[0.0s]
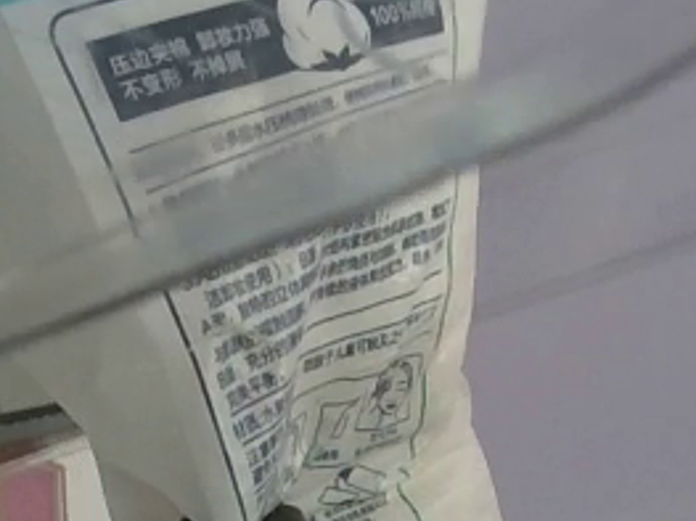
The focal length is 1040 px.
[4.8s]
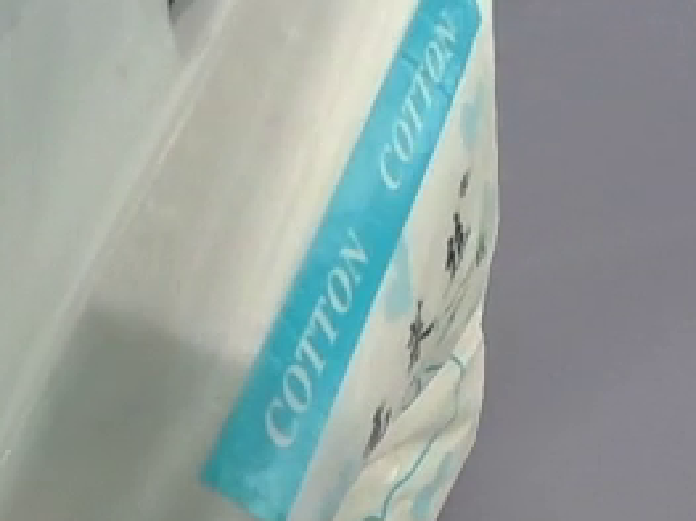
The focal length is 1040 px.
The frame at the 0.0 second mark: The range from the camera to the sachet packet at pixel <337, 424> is 14.5 centimeters.
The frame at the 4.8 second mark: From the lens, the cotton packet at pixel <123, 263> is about 8.9 centimeters away.
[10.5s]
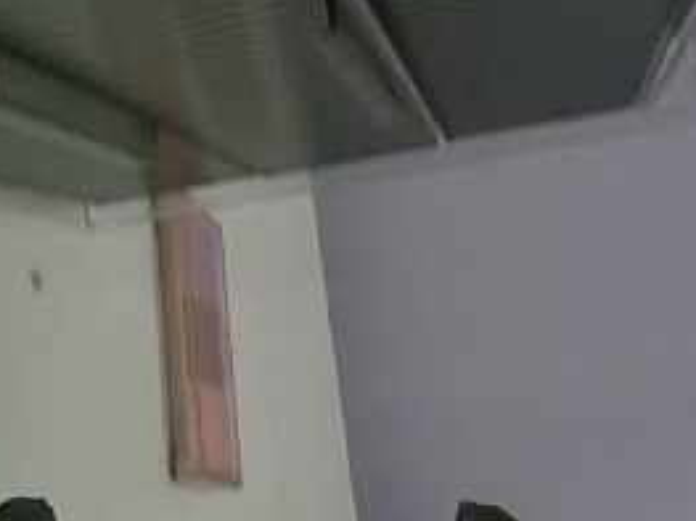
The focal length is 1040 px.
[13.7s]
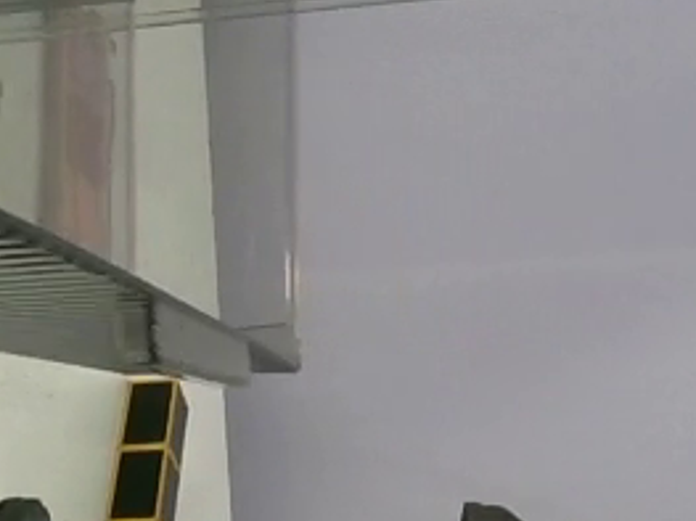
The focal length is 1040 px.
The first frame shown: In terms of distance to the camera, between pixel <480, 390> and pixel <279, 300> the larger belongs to pixel <480, 390>.
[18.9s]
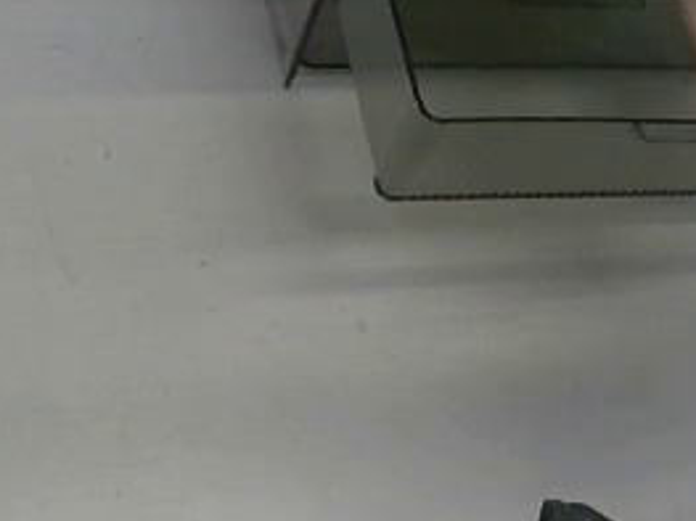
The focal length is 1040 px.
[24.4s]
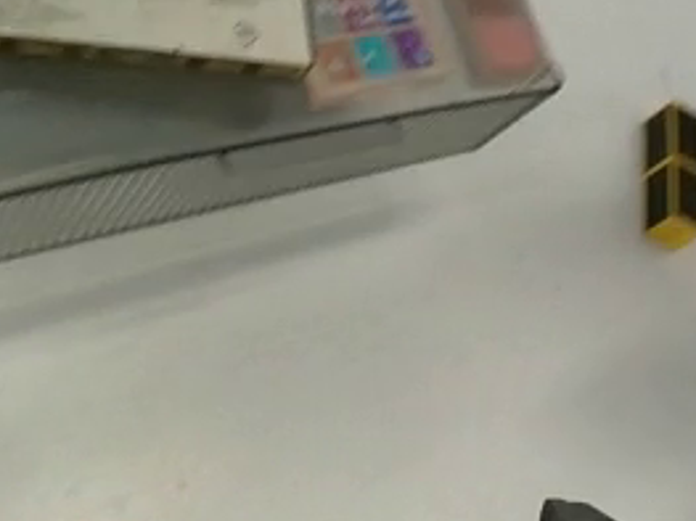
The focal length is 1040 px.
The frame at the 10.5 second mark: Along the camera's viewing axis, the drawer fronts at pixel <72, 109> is 17.9 centimeters out.
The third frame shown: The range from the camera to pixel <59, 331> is 28.3 centimeters.
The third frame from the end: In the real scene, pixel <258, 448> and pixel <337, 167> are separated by 20.4 centimeters, point to point.
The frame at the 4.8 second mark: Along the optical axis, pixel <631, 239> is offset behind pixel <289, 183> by 72.2 centimeters.
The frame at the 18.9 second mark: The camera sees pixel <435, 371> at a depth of 43.1 centimeters.
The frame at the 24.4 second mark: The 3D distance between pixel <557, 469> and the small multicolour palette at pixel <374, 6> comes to 21.1 centimeters.
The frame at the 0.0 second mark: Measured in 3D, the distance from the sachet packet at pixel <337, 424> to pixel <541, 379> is 57.1 centimeters.
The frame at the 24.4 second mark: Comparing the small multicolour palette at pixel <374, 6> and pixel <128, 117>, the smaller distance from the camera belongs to pixel <128, 117>.
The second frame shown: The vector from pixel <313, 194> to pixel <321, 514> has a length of 3.1 centimeters.
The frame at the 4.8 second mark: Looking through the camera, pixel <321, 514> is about 10.1 centimeters away.
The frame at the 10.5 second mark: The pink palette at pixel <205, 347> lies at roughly 37.5 centimeters from the camera.
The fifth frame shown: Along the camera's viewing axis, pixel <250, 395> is 40.0 centimeters out.
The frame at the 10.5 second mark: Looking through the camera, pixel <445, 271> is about 71.4 centimeters away.
